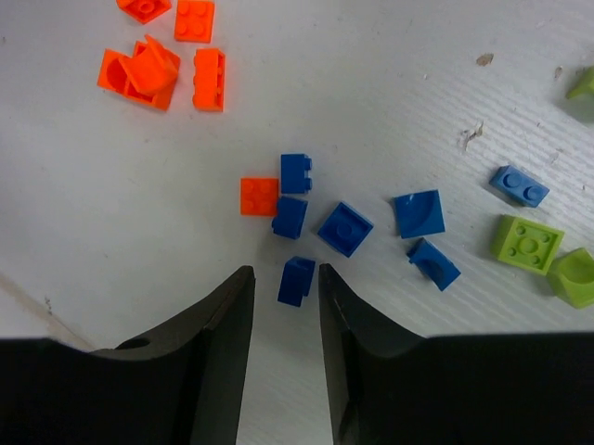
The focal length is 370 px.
1. With pixel x growing to the right, is the x of the blue brick located at (419, 217) minus the x of the orange brick located at (258, 190) positive or negative? Answer in JSON.
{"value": "positive"}
2. Suppose each object is pasted where the other one was. Is the orange brick located at (258, 190) now to the right or left of the blue brick located at (419, 217)? Answer in JSON.
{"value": "right"}
